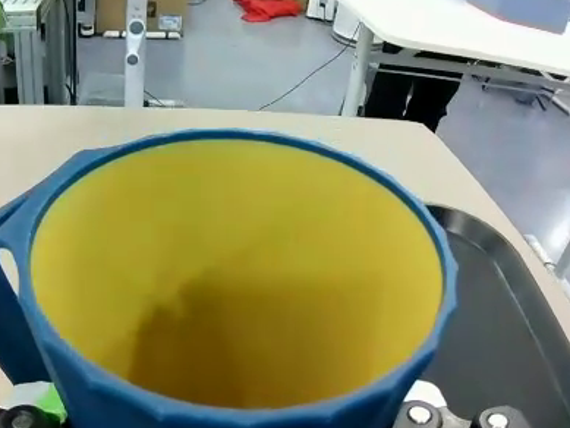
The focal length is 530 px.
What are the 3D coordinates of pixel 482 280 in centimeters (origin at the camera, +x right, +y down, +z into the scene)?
(13.6, 4.6, 34.5)

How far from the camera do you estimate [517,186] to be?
2.392m

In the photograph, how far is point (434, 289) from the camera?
3.61 inches

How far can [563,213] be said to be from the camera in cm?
226.4

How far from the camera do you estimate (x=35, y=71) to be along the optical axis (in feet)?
4.018

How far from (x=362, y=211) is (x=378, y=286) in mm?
16

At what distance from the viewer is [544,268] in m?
0.374

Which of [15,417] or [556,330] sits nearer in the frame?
[15,417]

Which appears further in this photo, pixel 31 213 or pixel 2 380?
pixel 2 380

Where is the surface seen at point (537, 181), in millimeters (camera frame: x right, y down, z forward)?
(1286, -153, 2484)

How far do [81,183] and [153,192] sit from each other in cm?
2.0

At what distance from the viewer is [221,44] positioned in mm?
3247

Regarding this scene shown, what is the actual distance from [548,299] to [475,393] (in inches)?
4.60

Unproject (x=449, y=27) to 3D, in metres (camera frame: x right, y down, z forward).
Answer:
(0.332, -0.363, 0.971)

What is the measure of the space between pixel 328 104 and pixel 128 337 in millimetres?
2661

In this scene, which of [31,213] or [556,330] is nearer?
[31,213]

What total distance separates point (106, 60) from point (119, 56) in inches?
4.22

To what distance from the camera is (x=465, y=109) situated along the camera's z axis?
3.072 metres

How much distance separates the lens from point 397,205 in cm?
10.5

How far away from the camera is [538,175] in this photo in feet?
8.338

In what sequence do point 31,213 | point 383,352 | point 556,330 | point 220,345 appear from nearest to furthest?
point 31,213 → point 383,352 → point 220,345 → point 556,330

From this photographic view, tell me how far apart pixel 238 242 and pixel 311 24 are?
13.369 feet

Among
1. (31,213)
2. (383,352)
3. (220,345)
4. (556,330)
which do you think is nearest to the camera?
(31,213)
